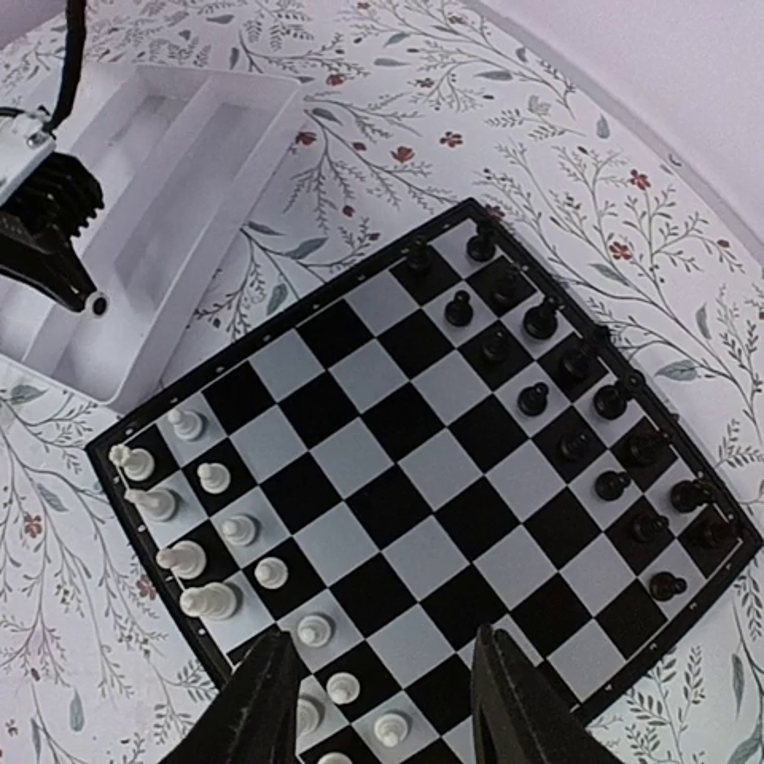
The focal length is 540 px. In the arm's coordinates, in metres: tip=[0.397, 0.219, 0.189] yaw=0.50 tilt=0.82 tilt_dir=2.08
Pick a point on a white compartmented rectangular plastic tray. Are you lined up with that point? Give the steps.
White compartmented rectangular plastic tray: pixel (183, 147)
Going straight down, the gripper lands at: (385, 611)
Error right in the picture ≈ -0.146 m
Error up in the picture ≈ 0.315 m
Picture right, in the arm's axes = (cos(yaw), sin(yaw)) = (cos(0.50), sin(0.50)) = (0.878, 0.479)
Picture up, in the arm's axes = (-sin(yaw), cos(yaw)) = (-0.479, 0.878)
Move = error right × picture right + error up × picture up = -0.146 × (0.878, 0.479) + 0.315 × (-0.479, 0.878) = (-0.279, 0.207) m
New position = tip + move = (0.397, 0.219) + (-0.279, 0.207) = (0.118, 0.426) m
Distance to move = √((-0.279)² + 0.207²) = 0.347 m
Lined up (within 0.02 m)? 0.347 ≥ 0.02, so no
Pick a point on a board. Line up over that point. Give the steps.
Board: pixel (424, 508)
Going straight down, the gripper lands at: (385, 611)
Error right in the picture ≈ 0.020 m
Error up in the picture ≈ 0.051 m
Picture right, in the arm's axes = (cos(yaw), sin(yaw)) = (cos(0.50), sin(0.50)) = (0.878, 0.479)
Picture up, in the arm's axes = (-sin(yaw), cos(yaw)) = (-0.479, 0.878)
Move = error right × picture right + error up × picture up = 0.020 × (0.878, 0.479) + 0.051 × (-0.479, 0.878) = (-0.007, 0.054) m
New position = tip + move = (0.397, 0.219) + (-0.007, 0.054) = (0.390, 0.273) m
Distance to move = √((-0.007)² + 0.054²) = 0.054 m
Lined up to begin with (within 0.02 m)? 0.054 ≥ 0.02, so no
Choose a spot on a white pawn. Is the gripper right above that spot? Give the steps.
White pawn: pixel (187, 557)
Going straight down, the gripper lands at: (385, 611)
Error right in the picture ≈ -0.096 m
Error up in the picture ≈ 0.024 m
Picture right, in the arm's axes = (cos(yaw), sin(yaw)) = (cos(0.50), sin(0.50)) = (0.878, 0.479)
Picture up, in the arm's axes = (-sin(yaw), cos(yaw)) = (-0.479, 0.878)
Move = error right × picture right + error up × picture up = -0.096 × (0.878, 0.479) + 0.024 × (-0.479, 0.878) = (-0.096, -0.025) m
New position = tip + move = (0.397, 0.219) + (-0.096, -0.025) = (0.301, 0.194) m
Distance to move = √((-0.096)² + (-0.025)²) = 0.099 m
Lined up (within 0.02 m)? 0.099 ≥ 0.02, so no
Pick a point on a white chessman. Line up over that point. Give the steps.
White chessman: pixel (158, 505)
Going straight down, the gripper lands at: (385, 611)
Error right in the picture ≈ -0.112 m
Error up in the picture ≈ 0.049 m
Picture right, in the arm's axes = (cos(yaw), sin(yaw)) = (cos(0.50), sin(0.50)) = (0.878, 0.479)
Picture up, in the arm's axes = (-sin(yaw), cos(yaw)) = (-0.479, 0.878)
Move = error right × picture right + error up × picture up = -0.112 × (0.878, 0.479) + 0.049 × (-0.479, 0.878) = (-0.122, -0.011) m
New position = tip + move = (0.397, 0.219) + (-0.122, -0.011) = (0.275, 0.208) m
Distance to move = √((-0.122)² + (-0.011)²) = 0.122 m
Lined up to begin with (within 0.02 m)? 0.122 ≥ 0.02, so no
